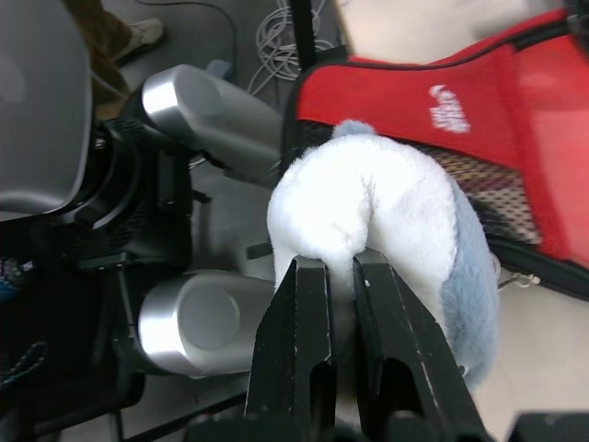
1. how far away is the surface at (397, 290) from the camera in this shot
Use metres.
0.076 m from the camera.
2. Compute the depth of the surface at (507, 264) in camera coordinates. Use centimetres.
Approximately 16.4 cm.
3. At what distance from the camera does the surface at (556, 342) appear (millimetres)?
Estimated at 166 mm.
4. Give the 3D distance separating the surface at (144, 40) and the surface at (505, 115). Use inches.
About 53.8 in apart.
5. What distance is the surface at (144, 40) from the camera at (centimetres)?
The surface at (144, 40) sits about 125.8 cm away.
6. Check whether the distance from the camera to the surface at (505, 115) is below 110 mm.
no
